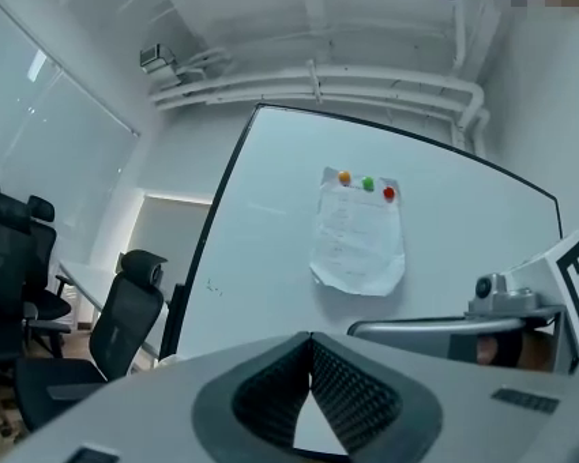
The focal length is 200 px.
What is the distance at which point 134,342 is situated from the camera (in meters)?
0.75

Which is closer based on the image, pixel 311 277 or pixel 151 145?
pixel 311 277

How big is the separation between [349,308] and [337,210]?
218 mm

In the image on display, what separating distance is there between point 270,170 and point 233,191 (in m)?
0.10

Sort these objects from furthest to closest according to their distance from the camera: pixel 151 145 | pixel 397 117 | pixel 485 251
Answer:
pixel 151 145, pixel 397 117, pixel 485 251

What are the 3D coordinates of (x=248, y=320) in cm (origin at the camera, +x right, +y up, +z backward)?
(-8.9, -19.1, -41.9)

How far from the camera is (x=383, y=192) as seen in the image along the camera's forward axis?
1.515 feet

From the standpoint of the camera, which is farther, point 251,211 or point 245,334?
point 251,211

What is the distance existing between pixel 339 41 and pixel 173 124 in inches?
82.20

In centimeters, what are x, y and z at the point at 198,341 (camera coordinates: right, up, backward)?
(-20.9, -24.8, -41.8)

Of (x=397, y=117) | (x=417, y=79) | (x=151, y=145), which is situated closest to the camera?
(x=417, y=79)

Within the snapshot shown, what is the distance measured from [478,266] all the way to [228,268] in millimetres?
611

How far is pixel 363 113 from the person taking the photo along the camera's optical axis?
156.4cm

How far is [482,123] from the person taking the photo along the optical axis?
111.9 centimetres

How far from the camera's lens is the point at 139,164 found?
6.890 ft

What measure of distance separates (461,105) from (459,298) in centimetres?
162.3

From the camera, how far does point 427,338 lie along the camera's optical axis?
0.10m

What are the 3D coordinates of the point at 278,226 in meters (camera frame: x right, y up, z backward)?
(-0.025, 0.011, -0.462)

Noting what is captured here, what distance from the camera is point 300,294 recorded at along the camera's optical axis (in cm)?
42.2

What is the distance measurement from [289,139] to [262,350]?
0.53 meters

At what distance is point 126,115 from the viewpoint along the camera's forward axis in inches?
70.20

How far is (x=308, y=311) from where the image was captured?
0.41m
